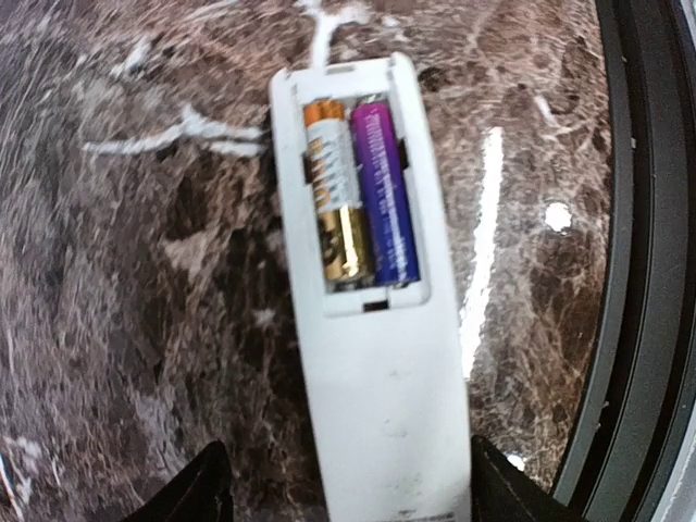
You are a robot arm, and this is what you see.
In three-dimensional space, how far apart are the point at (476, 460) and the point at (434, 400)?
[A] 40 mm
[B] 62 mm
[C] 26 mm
C

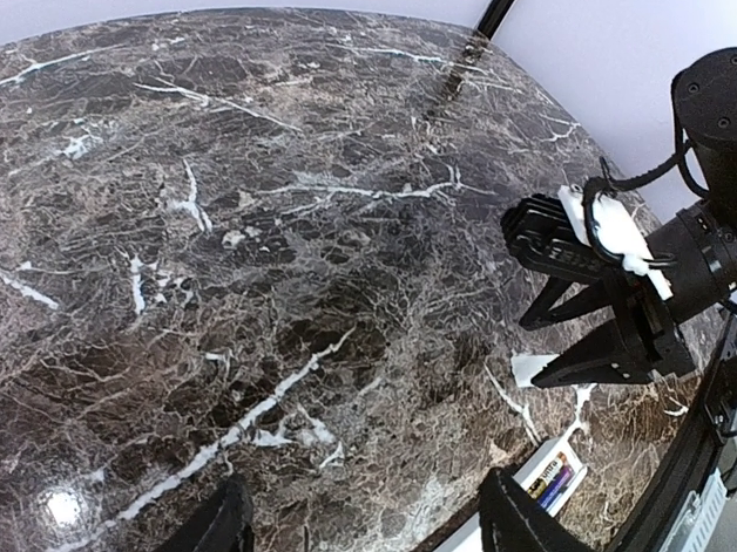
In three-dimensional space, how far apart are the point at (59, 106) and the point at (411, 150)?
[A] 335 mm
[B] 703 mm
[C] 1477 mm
A

